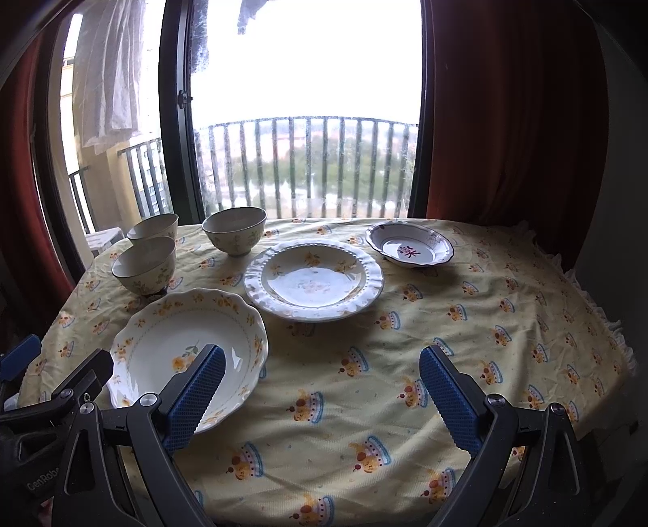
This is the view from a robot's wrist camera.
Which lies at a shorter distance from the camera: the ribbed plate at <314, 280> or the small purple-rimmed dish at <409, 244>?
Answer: The ribbed plate, I think.
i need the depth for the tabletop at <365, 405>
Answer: Around 23.2 cm.
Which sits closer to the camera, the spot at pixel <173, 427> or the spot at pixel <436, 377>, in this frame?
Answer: It's the spot at pixel <173, 427>.
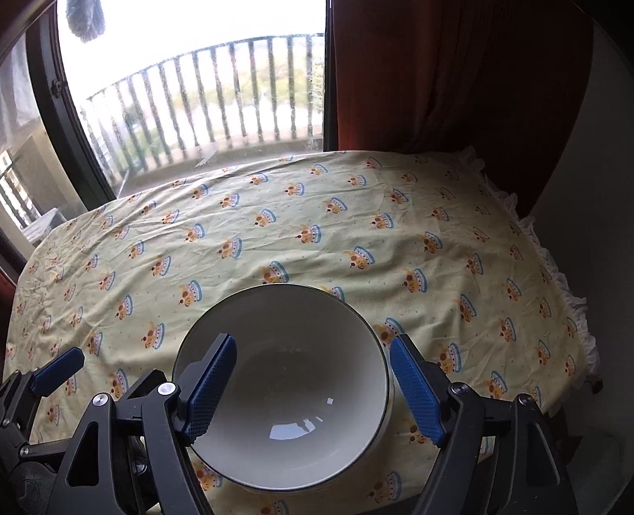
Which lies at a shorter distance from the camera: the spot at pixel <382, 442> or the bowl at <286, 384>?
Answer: The bowl at <286, 384>, I think.
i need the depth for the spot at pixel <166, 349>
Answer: Around 24.8 cm.
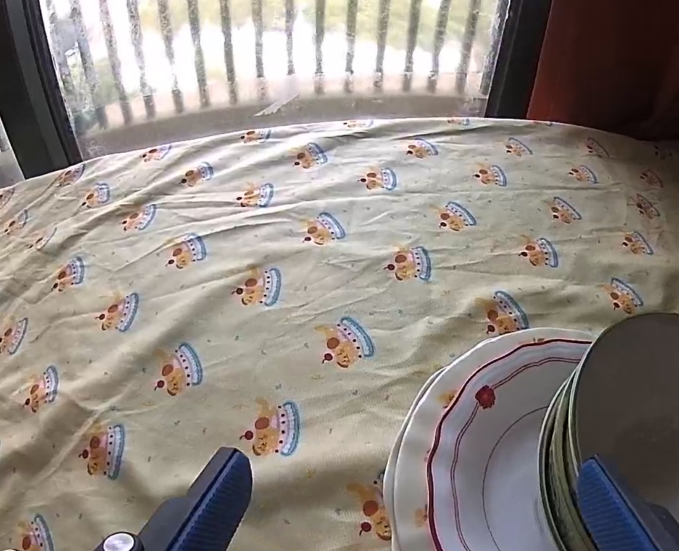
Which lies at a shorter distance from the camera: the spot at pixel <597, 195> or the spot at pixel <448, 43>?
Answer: The spot at pixel <597, 195>, I think.
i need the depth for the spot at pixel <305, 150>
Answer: Around 45.8 cm.
